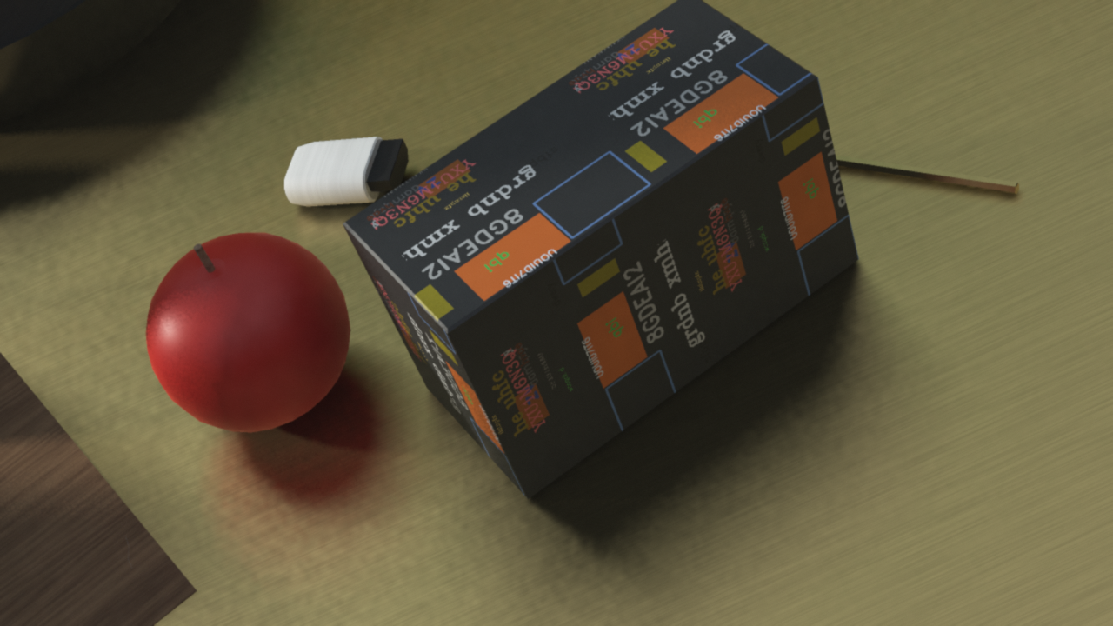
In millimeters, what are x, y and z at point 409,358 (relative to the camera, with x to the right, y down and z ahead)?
(-47, 15, 577)

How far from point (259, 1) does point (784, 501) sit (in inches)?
13.82

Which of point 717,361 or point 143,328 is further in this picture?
point 143,328

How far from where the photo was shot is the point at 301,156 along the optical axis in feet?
2.10

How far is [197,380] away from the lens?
21.13 inches

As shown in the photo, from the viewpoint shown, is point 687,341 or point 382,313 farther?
point 382,313

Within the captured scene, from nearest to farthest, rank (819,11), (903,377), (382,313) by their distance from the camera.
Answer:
(903,377) < (382,313) < (819,11)

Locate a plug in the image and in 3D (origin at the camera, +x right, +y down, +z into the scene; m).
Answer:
[345,170], at (-0.074, -0.050, 0.627)

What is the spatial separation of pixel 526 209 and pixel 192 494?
153 millimetres

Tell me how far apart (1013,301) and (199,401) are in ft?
0.80

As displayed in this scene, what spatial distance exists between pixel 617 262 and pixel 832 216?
0.08 m

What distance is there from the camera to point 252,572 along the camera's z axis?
0.54 metres

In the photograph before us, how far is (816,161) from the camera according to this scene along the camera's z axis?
0.52m

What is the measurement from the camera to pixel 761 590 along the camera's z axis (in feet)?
1.58

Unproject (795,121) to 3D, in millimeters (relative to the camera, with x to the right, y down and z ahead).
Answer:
(67, -54, 502)

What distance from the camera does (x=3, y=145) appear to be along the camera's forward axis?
71.9 centimetres

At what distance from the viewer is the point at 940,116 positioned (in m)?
0.58

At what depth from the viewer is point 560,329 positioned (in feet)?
1.62
